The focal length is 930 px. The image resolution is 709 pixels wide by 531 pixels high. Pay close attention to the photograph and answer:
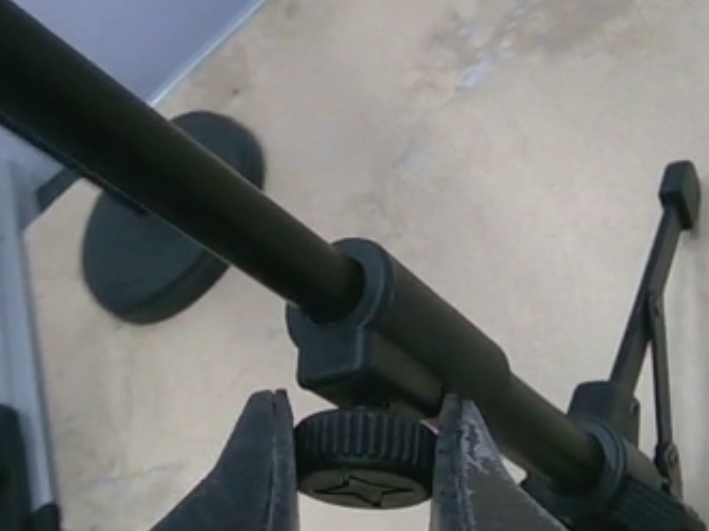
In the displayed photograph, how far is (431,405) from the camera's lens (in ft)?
0.466

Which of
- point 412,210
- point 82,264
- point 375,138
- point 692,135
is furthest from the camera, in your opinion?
point 82,264

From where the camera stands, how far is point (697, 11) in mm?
324

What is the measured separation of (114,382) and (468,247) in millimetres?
185

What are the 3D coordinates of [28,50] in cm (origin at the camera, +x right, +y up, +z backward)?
(-3.2, 2.1, -9.4)

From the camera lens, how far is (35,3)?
0.532 m

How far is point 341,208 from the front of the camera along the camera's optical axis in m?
0.387

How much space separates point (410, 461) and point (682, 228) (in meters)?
0.186

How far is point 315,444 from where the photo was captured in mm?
130

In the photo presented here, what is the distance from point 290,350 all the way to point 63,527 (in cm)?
13.4

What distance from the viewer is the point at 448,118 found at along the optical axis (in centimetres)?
37.4

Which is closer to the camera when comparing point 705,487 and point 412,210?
point 705,487

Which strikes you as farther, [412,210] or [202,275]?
[202,275]

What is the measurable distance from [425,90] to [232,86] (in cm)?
13.1

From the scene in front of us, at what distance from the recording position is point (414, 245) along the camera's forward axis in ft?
1.162

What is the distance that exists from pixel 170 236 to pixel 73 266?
0.316ft

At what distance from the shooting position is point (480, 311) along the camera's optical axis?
12.62 inches

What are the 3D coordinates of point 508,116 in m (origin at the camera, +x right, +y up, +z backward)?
(0.059, 0.056, -0.355)

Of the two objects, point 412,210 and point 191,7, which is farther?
point 191,7

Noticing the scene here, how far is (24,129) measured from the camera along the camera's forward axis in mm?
98

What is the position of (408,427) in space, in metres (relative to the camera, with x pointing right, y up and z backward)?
(0.008, -0.023, -0.133)

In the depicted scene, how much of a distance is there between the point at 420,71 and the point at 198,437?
17.9 centimetres

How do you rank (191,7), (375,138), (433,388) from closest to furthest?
1. (433,388)
2. (375,138)
3. (191,7)
